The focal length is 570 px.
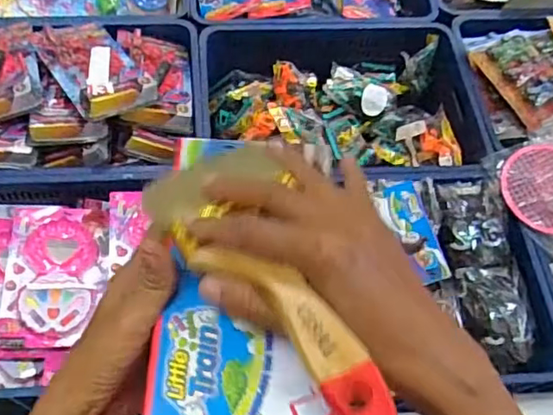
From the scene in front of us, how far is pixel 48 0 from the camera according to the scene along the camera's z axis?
1355mm

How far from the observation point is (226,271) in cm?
27.8

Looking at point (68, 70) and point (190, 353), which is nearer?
point (190, 353)

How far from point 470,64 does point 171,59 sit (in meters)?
0.711

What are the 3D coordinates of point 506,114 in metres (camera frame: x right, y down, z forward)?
(0.525, -0.214, 1.359)

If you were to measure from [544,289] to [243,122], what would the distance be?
2.352 feet

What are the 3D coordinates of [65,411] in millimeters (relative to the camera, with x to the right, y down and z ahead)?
(-108, 105, 288)

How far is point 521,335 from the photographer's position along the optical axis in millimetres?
1114

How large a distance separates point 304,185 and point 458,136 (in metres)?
1.138

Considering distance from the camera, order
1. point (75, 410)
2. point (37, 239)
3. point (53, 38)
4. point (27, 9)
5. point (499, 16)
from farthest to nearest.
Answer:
point (499, 16) > point (27, 9) > point (53, 38) > point (37, 239) > point (75, 410)

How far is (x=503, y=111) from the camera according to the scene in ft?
4.486

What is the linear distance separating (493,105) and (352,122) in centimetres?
32.6

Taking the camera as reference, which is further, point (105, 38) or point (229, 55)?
point (229, 55)

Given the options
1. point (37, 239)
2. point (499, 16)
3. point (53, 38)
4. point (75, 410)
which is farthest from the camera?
point (499, 16)

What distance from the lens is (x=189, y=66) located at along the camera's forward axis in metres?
1.313

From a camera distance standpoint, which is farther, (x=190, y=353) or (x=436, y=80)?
(x=436, y=80)

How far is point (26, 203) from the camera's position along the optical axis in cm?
115.5

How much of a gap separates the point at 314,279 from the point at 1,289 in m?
0.903

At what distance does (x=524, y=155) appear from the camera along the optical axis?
1.239 metres

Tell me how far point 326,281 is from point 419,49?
131.8 cm

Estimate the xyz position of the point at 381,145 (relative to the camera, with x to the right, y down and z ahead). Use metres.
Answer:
(0.255, -0.152, 1.426)

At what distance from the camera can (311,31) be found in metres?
1.409

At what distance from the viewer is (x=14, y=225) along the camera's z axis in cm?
107.0
